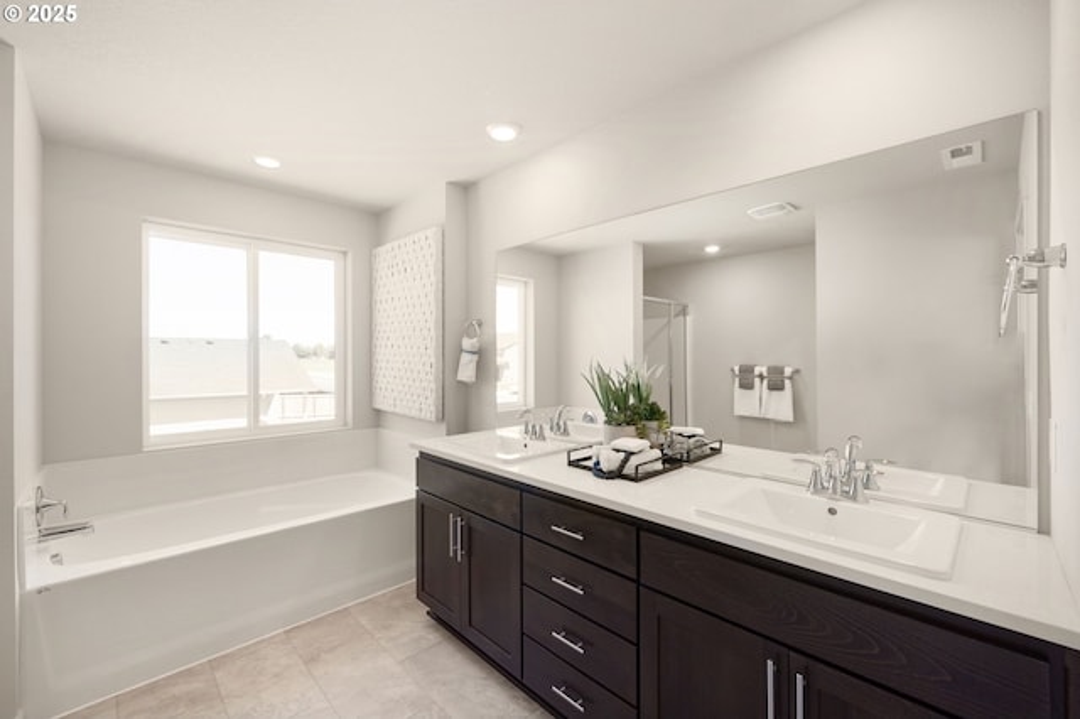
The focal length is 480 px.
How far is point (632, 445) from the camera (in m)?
1.750
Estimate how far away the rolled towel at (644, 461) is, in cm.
173.7
